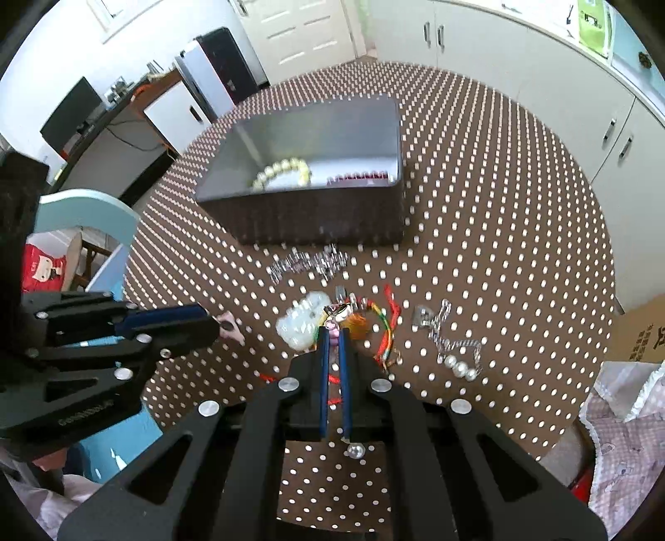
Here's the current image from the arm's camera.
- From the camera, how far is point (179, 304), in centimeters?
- Its depth is about 21 centimeters.
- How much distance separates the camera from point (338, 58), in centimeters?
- Approximately 158 centimeters.
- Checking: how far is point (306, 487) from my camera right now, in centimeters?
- Point (306, 487) sits about 13 centimeters away.
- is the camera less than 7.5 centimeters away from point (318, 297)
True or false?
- False
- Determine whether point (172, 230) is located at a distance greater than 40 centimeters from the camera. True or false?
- False
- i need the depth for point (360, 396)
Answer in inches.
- That's 3 inches.
